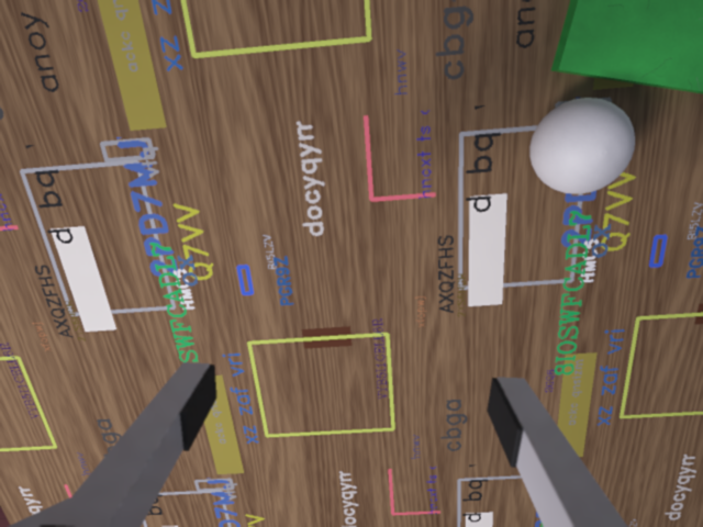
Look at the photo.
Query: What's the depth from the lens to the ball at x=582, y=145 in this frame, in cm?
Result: 17cm
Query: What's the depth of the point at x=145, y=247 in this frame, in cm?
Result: 23cm
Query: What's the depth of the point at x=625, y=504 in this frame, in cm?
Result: 29cm
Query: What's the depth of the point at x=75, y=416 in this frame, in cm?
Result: 27cm
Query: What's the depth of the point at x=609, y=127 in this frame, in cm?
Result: 17cm
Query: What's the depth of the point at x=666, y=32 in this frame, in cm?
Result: 18cm
